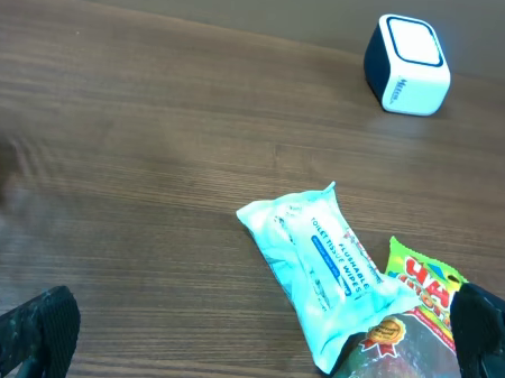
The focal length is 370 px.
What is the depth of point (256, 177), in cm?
34.2
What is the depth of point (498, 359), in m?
0.075
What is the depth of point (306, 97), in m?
0.471
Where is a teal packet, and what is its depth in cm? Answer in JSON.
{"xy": [345, 295], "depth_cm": 22.0}
